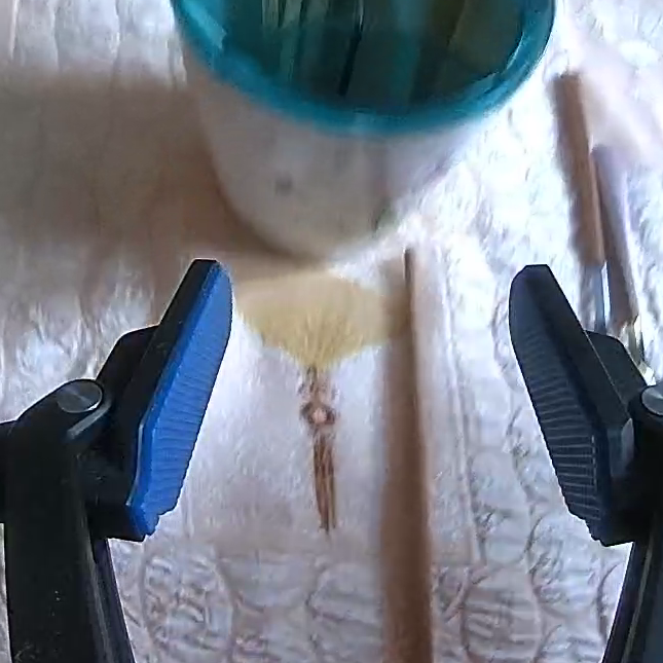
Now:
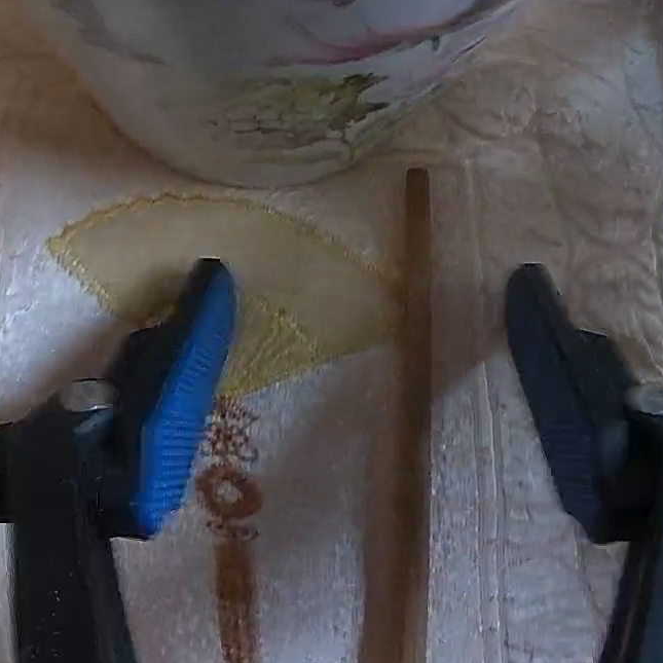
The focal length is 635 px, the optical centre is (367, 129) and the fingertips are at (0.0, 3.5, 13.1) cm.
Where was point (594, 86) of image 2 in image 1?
[512, 197]
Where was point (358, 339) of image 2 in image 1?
[381, 337]
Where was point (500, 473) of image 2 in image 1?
[462, 402]
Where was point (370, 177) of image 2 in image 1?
[386, 253]
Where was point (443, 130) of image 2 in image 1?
[424, 225]
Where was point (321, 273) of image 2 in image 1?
[362, 303]
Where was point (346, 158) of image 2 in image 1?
[374, 243]
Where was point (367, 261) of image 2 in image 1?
[384, 297]
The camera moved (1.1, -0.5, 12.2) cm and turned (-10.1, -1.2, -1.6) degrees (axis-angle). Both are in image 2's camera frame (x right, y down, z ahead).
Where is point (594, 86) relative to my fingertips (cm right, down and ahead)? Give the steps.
Same point in image 1: (512, 197)
Lens distortion: too large to triangulate
Depth by eye ~ 15.6 cm
Right of the camera ~ 5.9 cm
Down from the camera ~ -1.1 cm
From the fingertips = (right, down, depth) - fingertips = (5.9, -1.1, 15.6) - (0.0, 3.5, 13.1) = (5.9, -4.6, 2.5) cm
If I closed now, would that point be between the fingertips? no
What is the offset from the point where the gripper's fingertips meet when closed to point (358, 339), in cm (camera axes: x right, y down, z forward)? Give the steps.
Same point in image 1: (381, 337)
Lens distortion: small
Without the rotation = (381, 337) rotated by (10.1, 1.2, 1.6) degrees = (389, 219)
Shift in y = 219 - 339 = -120 px
Pixels from centre = 219 - 129 = 90 px
Depth = (focal length * move down - pixels from centre * move ahead) / shift = (635 * (-0.5) - 90 * 12.2) / (-120) = (-317.5 - 1098) / (-120) = -1415.5 / (-120) = 11.8 cm
Right of the camera ~ -0.2 cm
Down from the camera ~ 4.1 cm
From the fingertips = (right, down, depth) - fingertips = (-0.2, 4.1, 11.8) - (0.0, 3.5, 13.1) = (-0.2, 0.6, -1.3) cm
If I closed now, would that point be between the fingertips? yes
